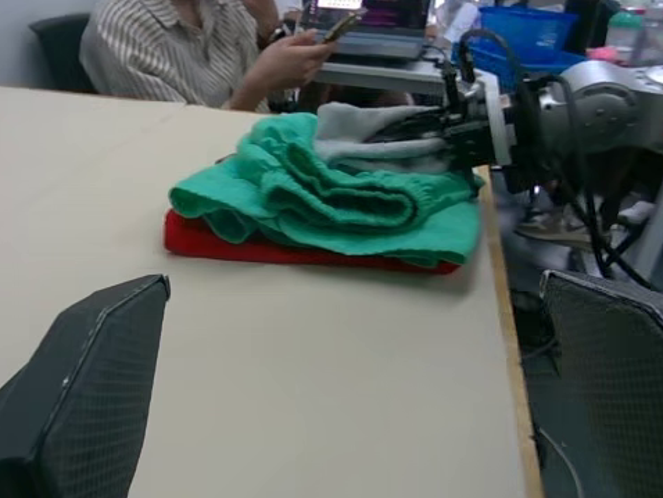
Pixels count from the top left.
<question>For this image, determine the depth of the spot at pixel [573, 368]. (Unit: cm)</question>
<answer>9.4 centimetres</answer>
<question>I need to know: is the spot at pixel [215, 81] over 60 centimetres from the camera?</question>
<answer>yes</answer>
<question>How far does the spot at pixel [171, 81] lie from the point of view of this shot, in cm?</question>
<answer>93.8 centimetres</answer>
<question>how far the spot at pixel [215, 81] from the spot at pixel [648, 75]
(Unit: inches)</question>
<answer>29.5 inches</answer>
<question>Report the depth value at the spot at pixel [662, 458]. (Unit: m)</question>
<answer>0.071 metres</answer>
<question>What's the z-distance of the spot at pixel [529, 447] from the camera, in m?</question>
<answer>0.265 metres</answer>
